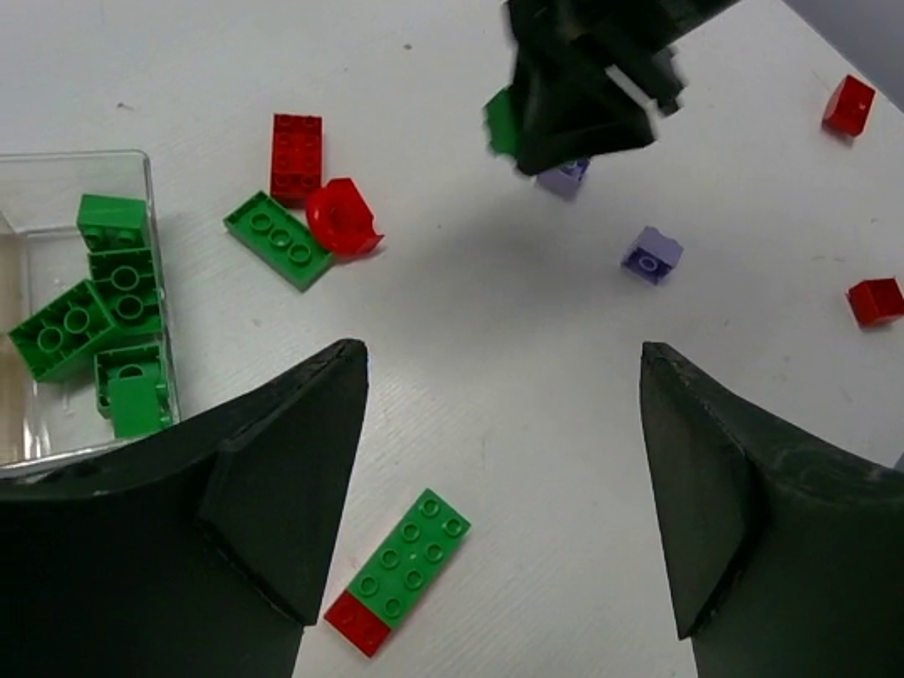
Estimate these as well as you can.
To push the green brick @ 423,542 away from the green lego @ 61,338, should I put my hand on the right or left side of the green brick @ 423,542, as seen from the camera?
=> Left.
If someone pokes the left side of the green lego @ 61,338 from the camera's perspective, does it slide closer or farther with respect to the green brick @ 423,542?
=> Closer.
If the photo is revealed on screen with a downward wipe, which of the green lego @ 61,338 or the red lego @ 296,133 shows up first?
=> The red lego.
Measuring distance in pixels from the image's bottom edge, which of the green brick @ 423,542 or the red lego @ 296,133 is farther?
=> The red lego.
